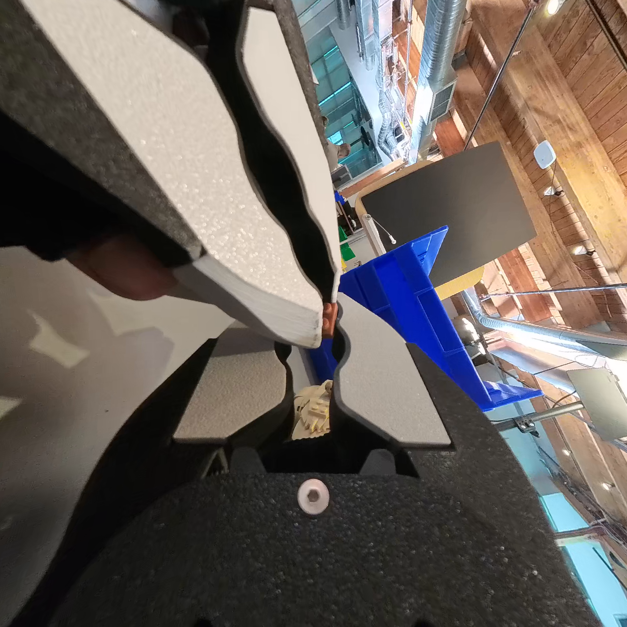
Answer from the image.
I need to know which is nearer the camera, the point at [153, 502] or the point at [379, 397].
The point at [153, 502]

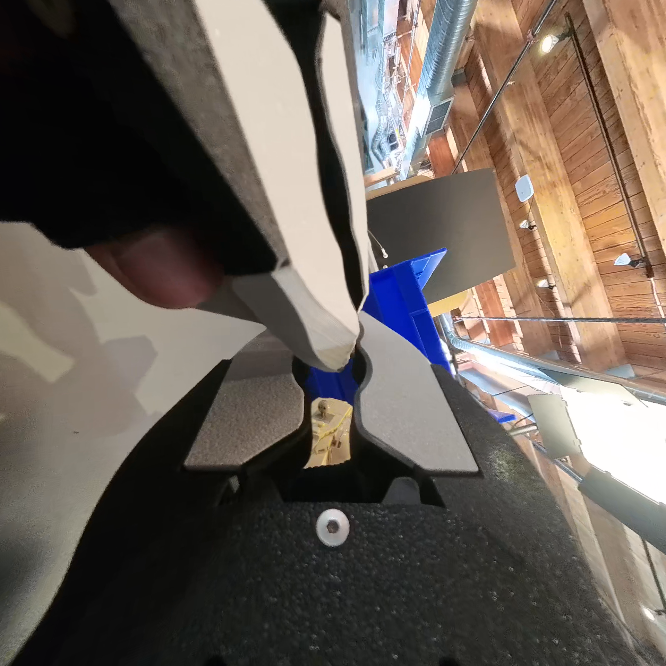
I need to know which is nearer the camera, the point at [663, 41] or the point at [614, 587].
The point at [663, 41]

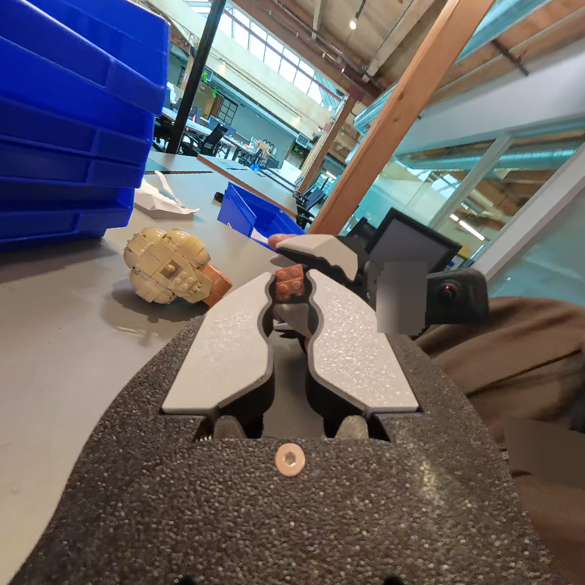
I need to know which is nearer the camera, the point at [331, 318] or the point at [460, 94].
The point at [331, 318]

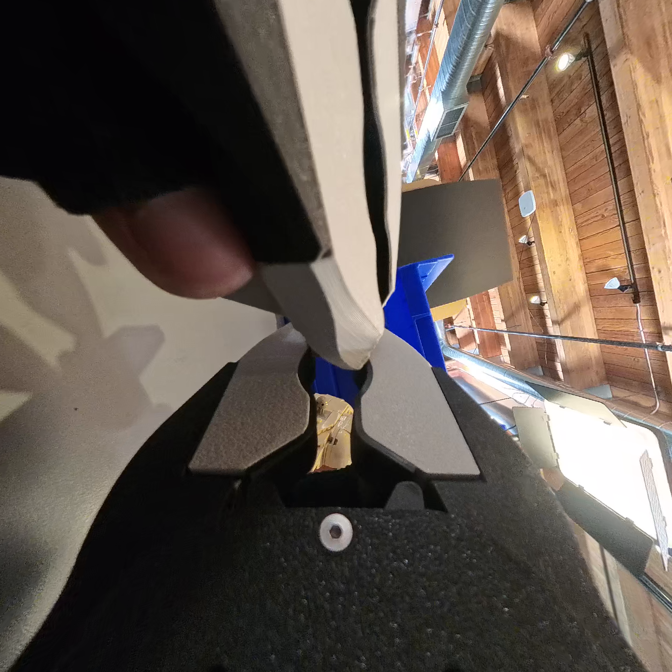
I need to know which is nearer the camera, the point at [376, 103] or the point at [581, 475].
The point at [376, 103]

